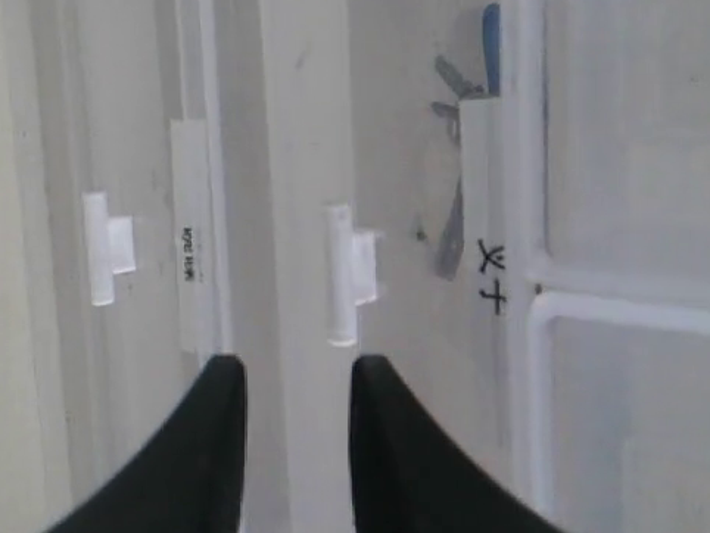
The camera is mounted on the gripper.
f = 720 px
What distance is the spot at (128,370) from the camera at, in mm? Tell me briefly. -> Looking through the camera, the spot at (128,370) is about 225 mm away.
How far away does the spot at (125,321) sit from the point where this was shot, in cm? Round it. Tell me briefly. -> The distance from the camera to the spot at (125,321) is 22 cm.
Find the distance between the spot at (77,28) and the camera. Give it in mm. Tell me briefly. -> The range from the camera to the spot at (77,28) is 210 mm.
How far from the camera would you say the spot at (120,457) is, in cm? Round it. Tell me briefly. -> The spot at (120,457) has a depth from the camera of 23 cm.
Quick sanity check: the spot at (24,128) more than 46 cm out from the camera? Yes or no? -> no
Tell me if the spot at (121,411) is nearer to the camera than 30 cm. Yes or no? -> yes
